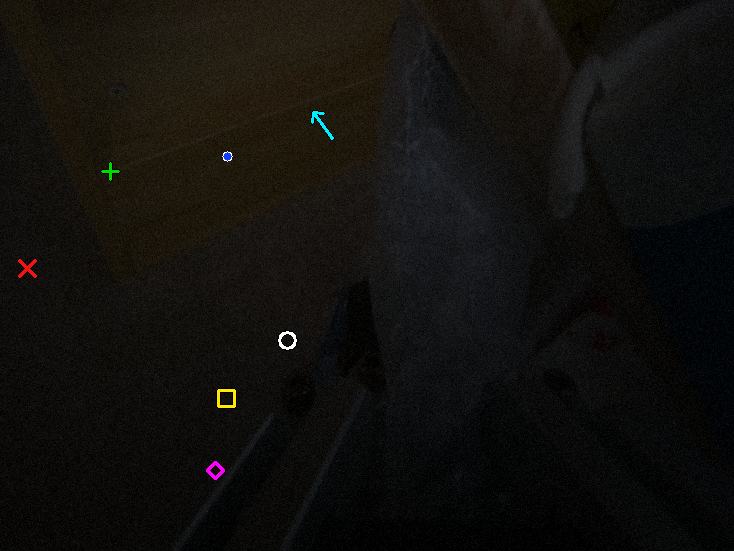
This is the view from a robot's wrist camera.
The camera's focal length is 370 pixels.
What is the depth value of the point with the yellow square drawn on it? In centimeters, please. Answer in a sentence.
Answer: The camera depth at the point with the yellow square drawn on it is 32.3 centimetres.
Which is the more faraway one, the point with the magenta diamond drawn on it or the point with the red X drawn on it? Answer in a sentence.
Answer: Between the point with the magenta diamond drawn on it and the point with the red X drawn on it, the object deeper in the scene is the point with the red X drawn on it.
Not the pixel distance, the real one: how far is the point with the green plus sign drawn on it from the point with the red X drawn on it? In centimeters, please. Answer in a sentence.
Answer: From the point with the green plus sign drawn on it to the point with the red X drawn on it it is 13.8 centimetres.
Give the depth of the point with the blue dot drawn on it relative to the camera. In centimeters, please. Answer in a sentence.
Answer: From the viewpoint of this photo, the point with the blue dot drawn on it is 34.8 centimetres away.
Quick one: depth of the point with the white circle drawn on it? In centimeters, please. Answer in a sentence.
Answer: From where the picture was taken, the point with the white circle drawn on it is about 35.9 centimetres away.
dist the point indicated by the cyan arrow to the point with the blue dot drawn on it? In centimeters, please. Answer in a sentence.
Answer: The distance from the point indicated by the cyan arrow to the point with the blue dot drawn on it is 9.4 centimetres.
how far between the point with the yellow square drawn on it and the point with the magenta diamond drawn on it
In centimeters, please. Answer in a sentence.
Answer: The distance from the point with the yellow square drawn on it to the point with the magenta diamond drawn on it is 27.0 centimetres.
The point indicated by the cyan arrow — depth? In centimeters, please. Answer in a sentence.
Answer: The z-distance from the camera to the point indicated by the cyan arrow is 38.5 centimetres.
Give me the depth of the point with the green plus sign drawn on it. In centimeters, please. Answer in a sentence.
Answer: The point with the green plus sign drawn on it has a depth from the camera of 28.6 centimetres.
